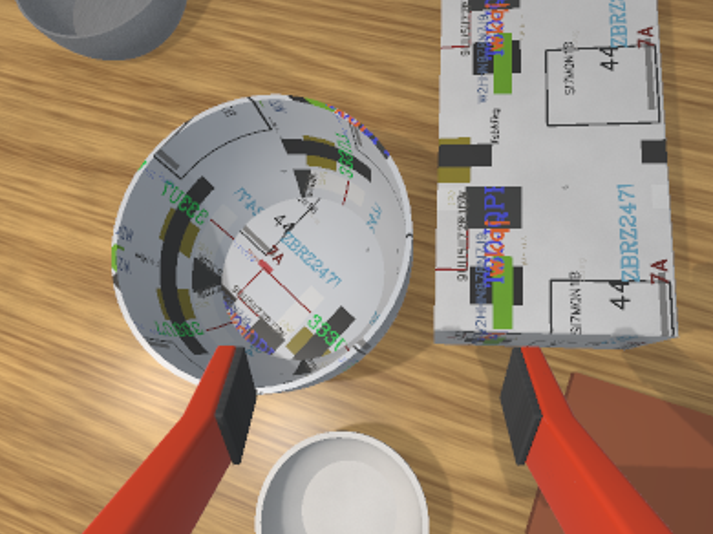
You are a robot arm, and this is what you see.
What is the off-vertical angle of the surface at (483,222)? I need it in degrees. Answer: 90
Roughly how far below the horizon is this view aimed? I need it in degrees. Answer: 72
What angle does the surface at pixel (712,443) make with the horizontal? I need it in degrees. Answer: 0
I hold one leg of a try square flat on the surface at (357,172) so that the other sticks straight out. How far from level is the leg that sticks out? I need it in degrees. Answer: 15
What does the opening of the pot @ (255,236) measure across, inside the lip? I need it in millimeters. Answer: 137
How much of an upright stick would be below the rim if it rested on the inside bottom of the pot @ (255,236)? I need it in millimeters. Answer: 73
